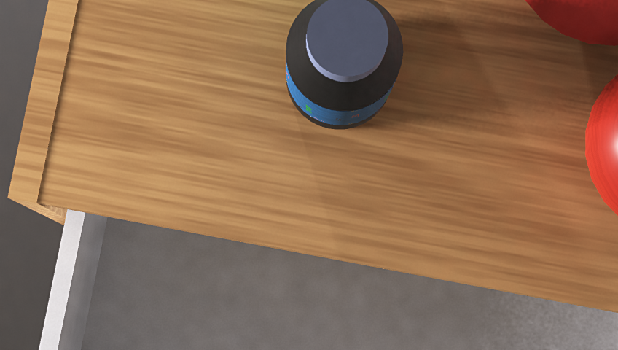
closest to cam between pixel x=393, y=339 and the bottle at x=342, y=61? bottle at x=342, y=61
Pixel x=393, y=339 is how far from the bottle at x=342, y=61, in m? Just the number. 0.231
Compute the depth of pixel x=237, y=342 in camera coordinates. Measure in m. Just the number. 0.768
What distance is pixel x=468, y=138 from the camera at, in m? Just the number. 0.666
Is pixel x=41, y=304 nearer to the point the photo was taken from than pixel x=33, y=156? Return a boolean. false
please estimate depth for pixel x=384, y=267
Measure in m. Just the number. 0.664
